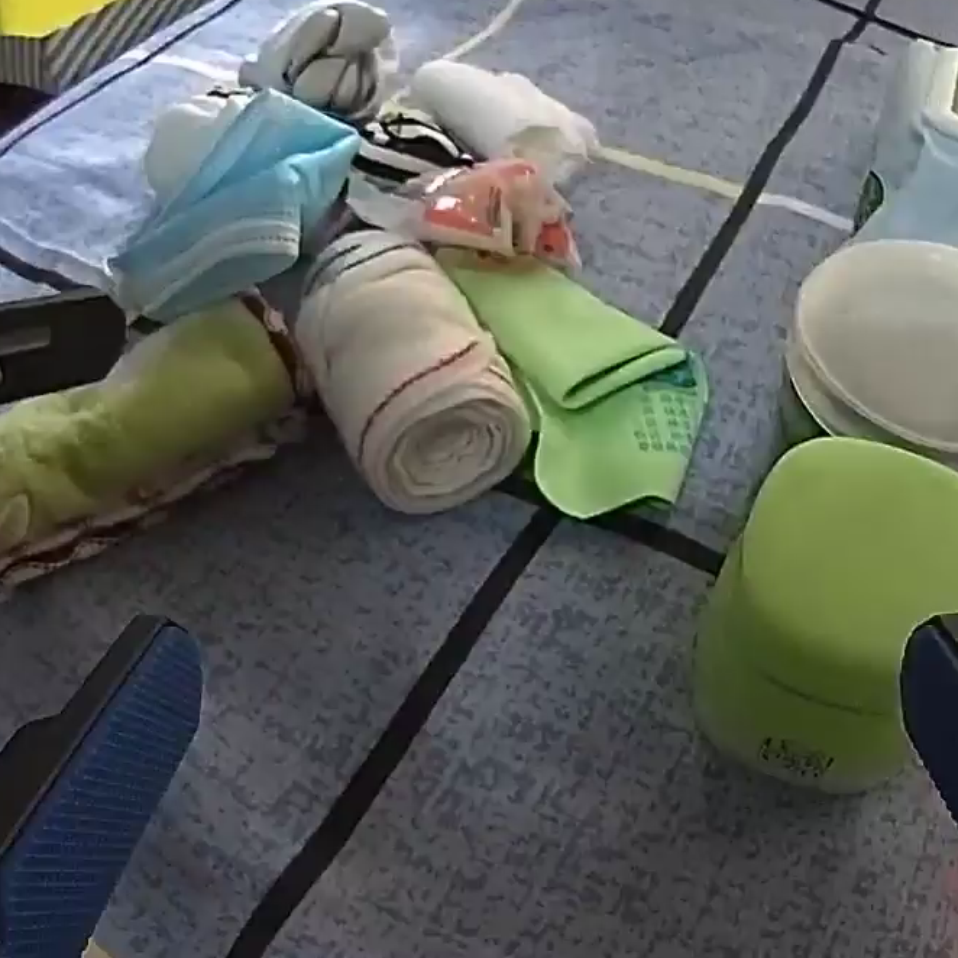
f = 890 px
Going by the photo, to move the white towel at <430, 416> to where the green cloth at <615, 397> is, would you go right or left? right
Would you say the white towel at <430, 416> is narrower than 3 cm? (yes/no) no
